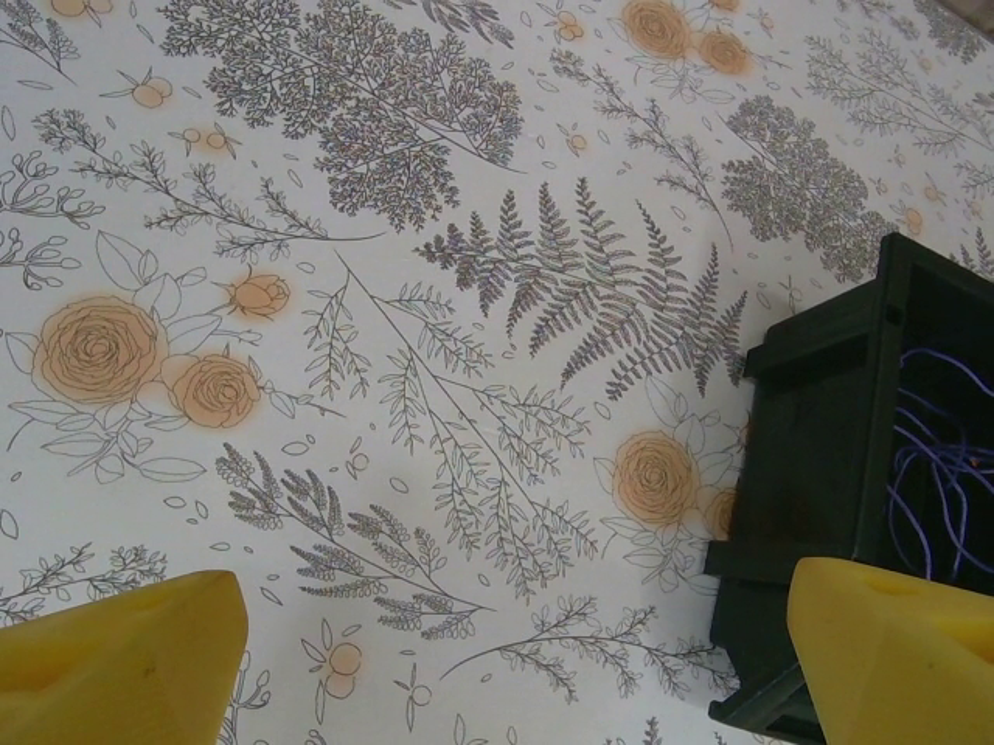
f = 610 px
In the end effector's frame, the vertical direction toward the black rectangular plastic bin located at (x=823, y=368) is down.
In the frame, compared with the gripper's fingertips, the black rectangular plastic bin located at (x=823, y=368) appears higher.
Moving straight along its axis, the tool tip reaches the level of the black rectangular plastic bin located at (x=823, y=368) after 14 cm.
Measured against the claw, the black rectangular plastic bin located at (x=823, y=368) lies right.
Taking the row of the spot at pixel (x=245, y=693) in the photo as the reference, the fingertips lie above it.
